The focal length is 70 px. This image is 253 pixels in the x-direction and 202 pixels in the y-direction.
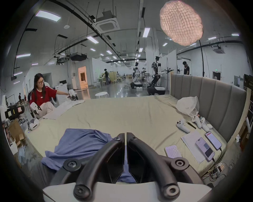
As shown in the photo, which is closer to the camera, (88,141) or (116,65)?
(88,141)

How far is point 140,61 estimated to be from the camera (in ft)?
22.118

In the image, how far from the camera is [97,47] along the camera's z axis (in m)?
5.794

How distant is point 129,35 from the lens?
5.012 m

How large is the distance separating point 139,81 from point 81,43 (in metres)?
6.497

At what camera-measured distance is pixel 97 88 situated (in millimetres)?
5806

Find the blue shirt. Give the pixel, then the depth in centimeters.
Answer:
(82, 142), 36.5 centimeters

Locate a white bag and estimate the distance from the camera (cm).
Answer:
[187,104], 56.0 cm

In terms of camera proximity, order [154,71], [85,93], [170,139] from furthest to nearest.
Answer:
[85,93], [154,71], [170,139]

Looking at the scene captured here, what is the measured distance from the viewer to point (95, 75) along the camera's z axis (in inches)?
264.14

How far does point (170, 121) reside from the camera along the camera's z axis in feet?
1.679

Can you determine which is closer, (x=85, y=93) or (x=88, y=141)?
(x=88, y=141)

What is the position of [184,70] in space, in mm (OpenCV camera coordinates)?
(3019, -1603, 2923)

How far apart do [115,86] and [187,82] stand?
522.6 centimetres

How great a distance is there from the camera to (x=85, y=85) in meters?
6.840

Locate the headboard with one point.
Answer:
[205, 92]

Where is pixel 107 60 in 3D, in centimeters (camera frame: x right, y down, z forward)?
(-207.8, -442.7, 711.1)

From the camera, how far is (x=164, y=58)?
308.1 cm

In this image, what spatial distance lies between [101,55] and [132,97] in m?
7.911

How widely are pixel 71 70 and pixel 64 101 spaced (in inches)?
231.28
